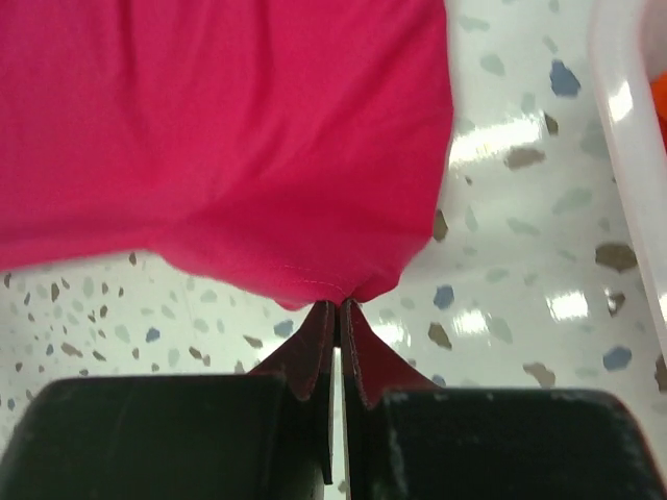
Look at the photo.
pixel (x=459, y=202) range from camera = 0.248 m
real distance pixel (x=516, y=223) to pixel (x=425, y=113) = 0.083 m
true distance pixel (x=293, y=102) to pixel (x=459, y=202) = 0.124 m
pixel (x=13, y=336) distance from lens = 0.439 m
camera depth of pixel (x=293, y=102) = 0.267 m
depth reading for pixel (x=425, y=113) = 0.239 m
